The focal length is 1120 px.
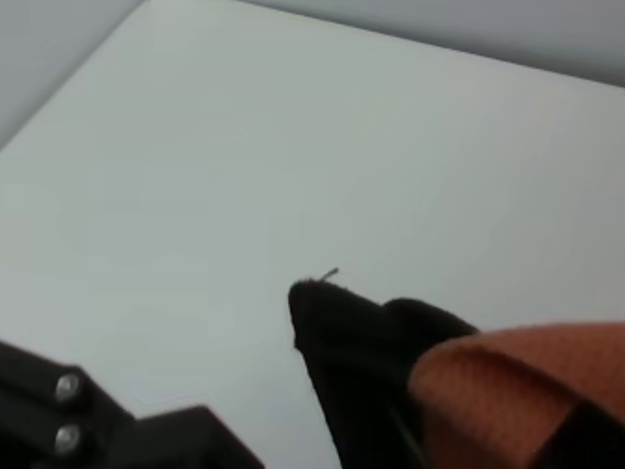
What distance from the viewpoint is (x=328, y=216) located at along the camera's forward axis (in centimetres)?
52.3

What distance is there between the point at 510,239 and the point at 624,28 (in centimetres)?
10.2

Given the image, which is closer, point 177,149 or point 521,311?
point 521,311

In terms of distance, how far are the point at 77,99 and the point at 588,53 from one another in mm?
313

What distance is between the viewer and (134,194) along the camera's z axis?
593 mm

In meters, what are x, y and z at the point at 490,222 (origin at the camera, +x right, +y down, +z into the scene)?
(0.075, -0.005, 0.484)

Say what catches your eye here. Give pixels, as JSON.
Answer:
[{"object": "orange strap", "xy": [599, 389]}]

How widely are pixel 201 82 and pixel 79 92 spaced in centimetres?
9.4

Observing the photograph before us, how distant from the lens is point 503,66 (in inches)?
21.39

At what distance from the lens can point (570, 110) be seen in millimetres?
508

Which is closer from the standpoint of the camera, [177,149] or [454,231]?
[454,231]

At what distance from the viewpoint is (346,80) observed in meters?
0.582

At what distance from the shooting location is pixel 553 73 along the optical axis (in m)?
0.527

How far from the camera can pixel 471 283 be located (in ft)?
1.533

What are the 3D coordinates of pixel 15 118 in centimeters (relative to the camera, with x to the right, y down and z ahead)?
(-19.1, -7.5, 71.1)

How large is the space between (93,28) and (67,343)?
275 mm

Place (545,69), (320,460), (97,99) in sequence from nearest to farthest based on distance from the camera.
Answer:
(320,460), (545,69), (97,99)

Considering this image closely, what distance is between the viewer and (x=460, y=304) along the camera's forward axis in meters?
0.463
